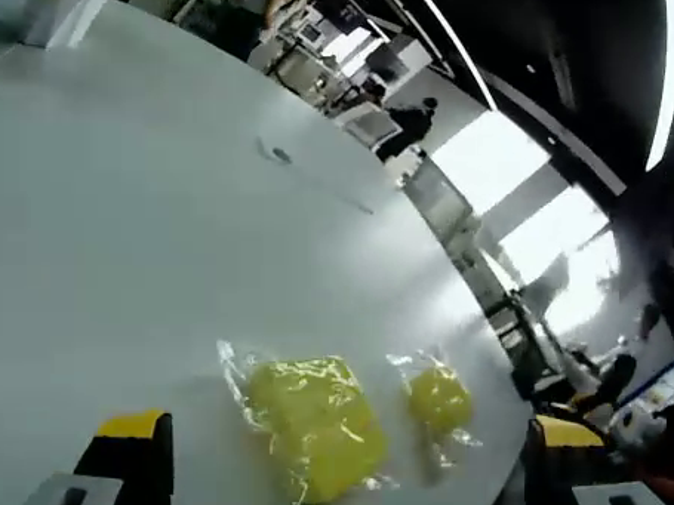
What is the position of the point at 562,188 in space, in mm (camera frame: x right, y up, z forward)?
(3105, 936, 3476)

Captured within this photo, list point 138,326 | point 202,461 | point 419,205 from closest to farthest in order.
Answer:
1. point 202,461
2. point 138,326
3. point 419,205

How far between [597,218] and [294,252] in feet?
14.513

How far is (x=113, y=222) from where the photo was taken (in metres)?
0.183

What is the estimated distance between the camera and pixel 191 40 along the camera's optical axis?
537 millimetres

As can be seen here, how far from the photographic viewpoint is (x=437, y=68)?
197.12 inches

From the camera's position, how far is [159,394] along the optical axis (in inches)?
5.53

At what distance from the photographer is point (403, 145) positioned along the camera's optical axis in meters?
3.287

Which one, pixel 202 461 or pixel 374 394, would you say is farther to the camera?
pixel 374 394

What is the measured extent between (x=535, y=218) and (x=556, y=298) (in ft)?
11.085

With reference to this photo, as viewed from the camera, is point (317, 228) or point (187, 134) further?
point (317, 228)

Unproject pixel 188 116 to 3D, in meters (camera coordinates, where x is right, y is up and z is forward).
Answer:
(-0.191, 0.176, 0.344)

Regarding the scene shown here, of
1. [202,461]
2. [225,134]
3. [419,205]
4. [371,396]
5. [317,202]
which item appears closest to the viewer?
[202,461]

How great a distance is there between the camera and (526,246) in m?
3.674

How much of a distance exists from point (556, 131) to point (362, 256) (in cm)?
401.3

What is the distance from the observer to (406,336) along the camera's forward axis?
1.313 ft

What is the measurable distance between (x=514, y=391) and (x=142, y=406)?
0.784 metres

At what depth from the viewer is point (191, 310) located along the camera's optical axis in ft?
0.640

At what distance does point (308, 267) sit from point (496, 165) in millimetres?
4730

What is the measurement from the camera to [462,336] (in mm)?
586

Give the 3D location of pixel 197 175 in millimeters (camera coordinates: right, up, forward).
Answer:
(-142, 79, 291)

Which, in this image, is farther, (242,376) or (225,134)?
(225,134)

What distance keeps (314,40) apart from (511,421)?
10.704 feet
